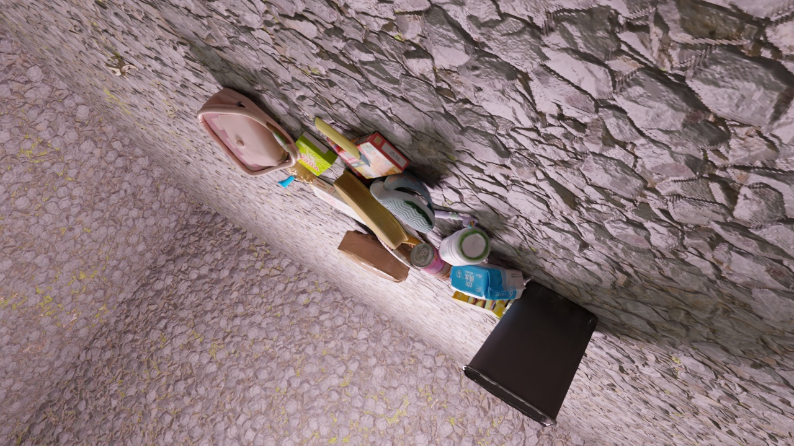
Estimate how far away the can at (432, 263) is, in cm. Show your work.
Edge pixels: (409, 251), (450, 272)
True span: about 10.0 cm
Apparent span = sqrt((450 - 409)^2 + (272 - 251)^2) = 46 px
Focal length: about 570 px
Depth = focal length * true span / apparent span = 570 * 10.0 / 46 = 123.9 cm
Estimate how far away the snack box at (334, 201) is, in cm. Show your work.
Edge pixels: (310, 186), (364, 222)
True span: about 16.1 cm
Apparent span = sqrt((364 - 310)^2 + (222 - 186)^2) = 65 px
Depth = focal length * true span / apparent span = 570 * 16.1 / 65 = 141.2 cm
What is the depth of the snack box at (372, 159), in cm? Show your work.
Edge pixels: (329, 141), (409, 162)
True span: about 14.4 cm
Apparent span = sqrt((409 - 329)^2 + (162 - 141)^2) = 83 px
Depth = focal length * true span / apparent span = 570 * 14.4 / 83 = 98.9 cm
